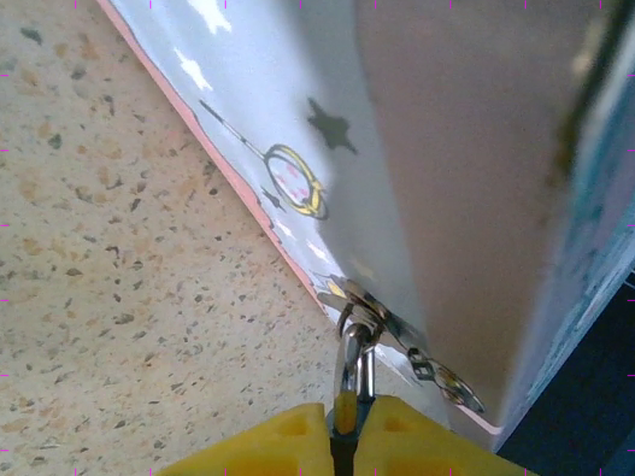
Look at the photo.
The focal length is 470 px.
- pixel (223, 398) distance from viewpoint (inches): 6.5
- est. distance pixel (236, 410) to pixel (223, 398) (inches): 0.6
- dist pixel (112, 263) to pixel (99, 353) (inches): 1.0
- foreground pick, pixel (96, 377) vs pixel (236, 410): pixel (96, 377)
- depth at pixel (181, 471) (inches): 2.5
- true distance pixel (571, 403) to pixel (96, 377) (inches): 26.0
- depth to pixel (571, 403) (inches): 24.0
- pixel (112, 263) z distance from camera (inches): 4.1
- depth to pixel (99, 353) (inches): 4.5
